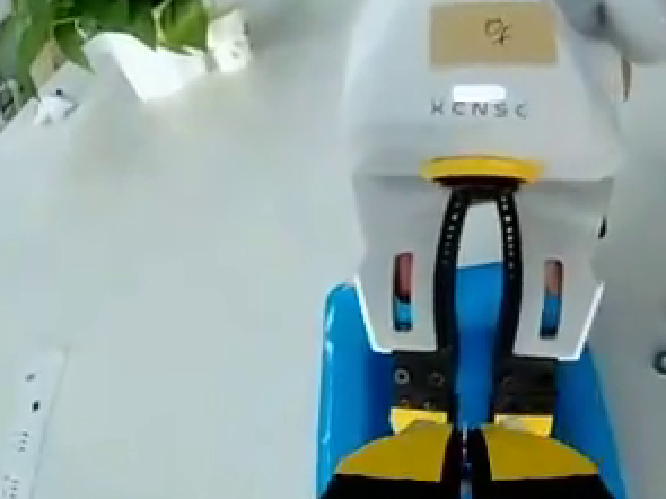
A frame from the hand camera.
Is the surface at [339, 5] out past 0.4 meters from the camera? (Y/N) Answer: Y
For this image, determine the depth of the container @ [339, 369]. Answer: About 22.4 centimeters.
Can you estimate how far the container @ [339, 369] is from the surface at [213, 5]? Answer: Around 48.0 centimeters, point to point.
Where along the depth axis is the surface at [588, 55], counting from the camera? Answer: 8.5 centimeters from the camera.
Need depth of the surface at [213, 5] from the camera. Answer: Somewhere near 51.7 centimeters.
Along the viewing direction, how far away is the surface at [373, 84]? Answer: Roughly 9.4 centimeters.
